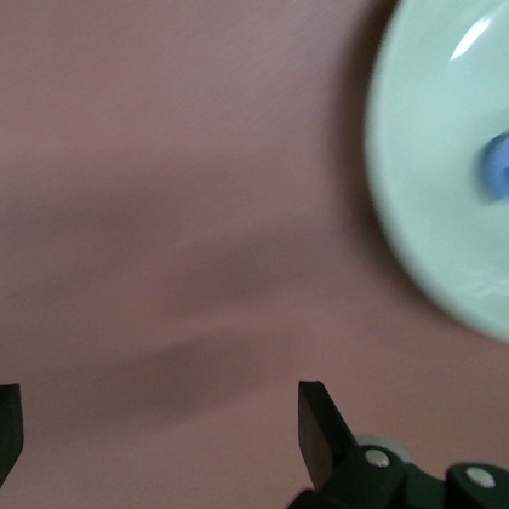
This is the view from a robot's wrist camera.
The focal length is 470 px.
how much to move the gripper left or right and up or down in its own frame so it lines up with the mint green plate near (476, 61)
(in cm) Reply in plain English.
Move the gripper 13.3 centimetres to the right and 12.3 centimetres up.
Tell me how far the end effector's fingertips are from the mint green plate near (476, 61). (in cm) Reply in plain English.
roughly 18.7 centimetres
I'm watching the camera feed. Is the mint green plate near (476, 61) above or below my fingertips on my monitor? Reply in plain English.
The mint green plate near (476, 61) appears above the fingertips in the camera image.
